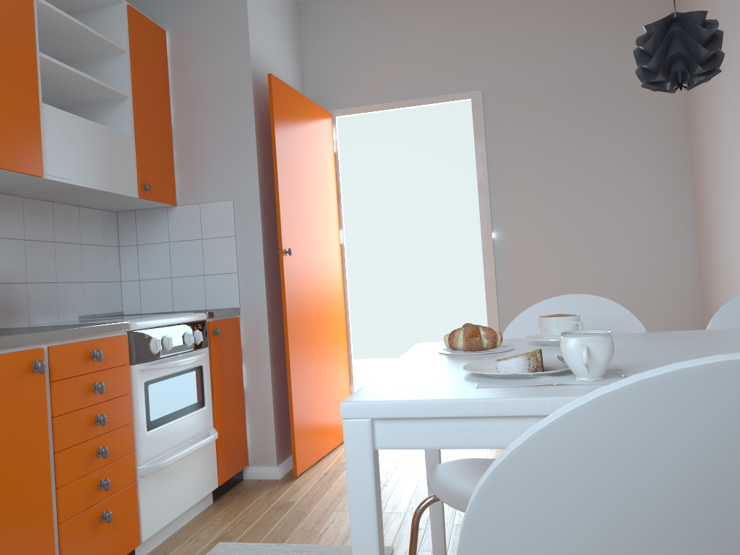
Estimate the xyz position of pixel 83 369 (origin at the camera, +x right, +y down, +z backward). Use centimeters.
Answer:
(-85, 32, -203)

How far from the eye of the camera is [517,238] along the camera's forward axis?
12.5 feet

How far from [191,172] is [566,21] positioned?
7.69ft

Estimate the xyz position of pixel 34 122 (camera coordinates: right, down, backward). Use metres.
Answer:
(-1.16, -0.54, -2.34)

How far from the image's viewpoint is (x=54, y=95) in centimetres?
288

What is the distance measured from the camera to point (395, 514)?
8.51 feet

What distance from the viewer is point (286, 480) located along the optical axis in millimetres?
3160

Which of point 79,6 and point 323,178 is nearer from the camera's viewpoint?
point 79,6

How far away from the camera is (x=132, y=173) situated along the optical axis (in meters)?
2.97

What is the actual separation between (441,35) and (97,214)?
2284 millimetres

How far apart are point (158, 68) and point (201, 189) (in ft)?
2.11

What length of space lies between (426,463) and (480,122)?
2.65 m

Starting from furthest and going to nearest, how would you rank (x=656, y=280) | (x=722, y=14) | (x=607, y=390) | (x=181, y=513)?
(x=656, y=280)
(x=722, y=14)
(x=181, y=513)
(x=607, y=390)

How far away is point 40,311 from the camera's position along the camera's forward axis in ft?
9.22

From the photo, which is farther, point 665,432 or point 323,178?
point 323,178

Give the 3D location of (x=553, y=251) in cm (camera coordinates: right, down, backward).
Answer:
(120, -11, -378)

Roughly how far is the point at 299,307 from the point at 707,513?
2909mm

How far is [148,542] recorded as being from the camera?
2.37 meters

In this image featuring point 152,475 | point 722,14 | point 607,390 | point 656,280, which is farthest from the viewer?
point 656,280

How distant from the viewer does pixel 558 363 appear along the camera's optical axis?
1.10 m

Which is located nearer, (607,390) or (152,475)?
(607,390)

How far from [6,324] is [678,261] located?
3418 millimetres

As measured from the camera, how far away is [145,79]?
10.2 ft
